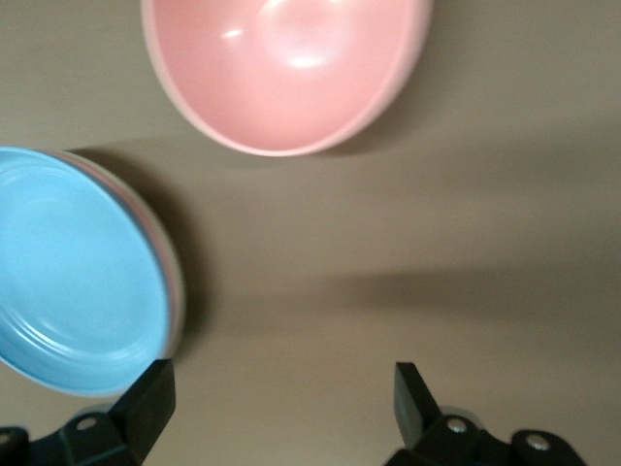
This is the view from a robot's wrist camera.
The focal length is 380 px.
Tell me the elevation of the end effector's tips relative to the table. 4 inches
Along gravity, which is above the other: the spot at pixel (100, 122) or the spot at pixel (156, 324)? The spot at pixel (156, 324)
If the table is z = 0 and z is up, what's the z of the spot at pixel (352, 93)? 1 inch
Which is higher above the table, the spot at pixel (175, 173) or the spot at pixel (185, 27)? The spot at pixel (185, 27)
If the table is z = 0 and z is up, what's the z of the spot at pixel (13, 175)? 1 inch
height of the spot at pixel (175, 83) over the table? 2 inches
